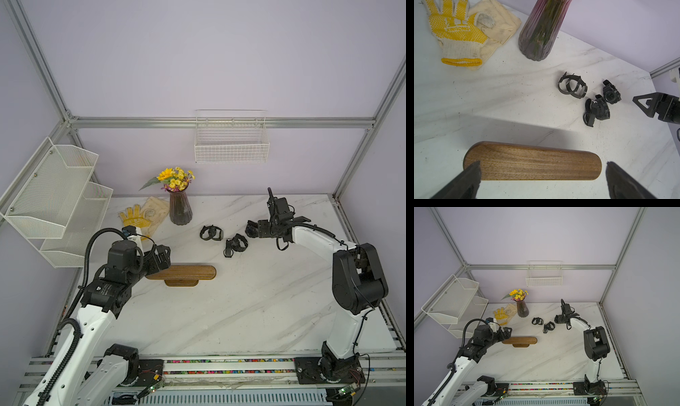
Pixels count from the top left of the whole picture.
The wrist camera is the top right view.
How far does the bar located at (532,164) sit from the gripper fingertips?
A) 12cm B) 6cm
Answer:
A)
